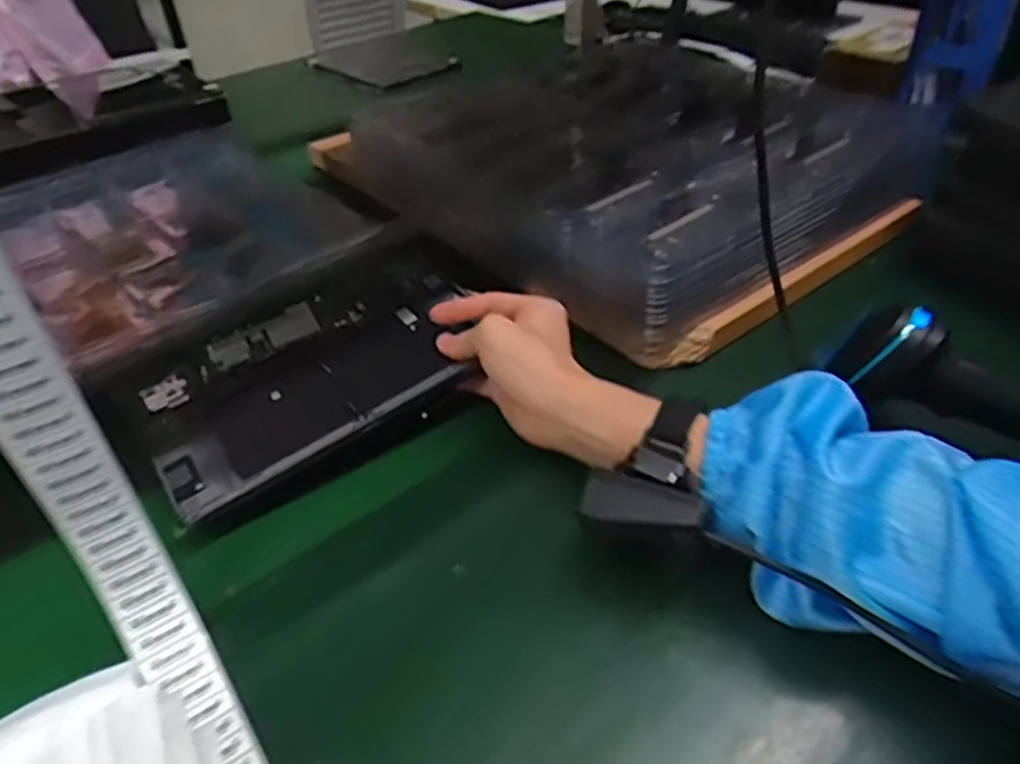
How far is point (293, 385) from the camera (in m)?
0.529
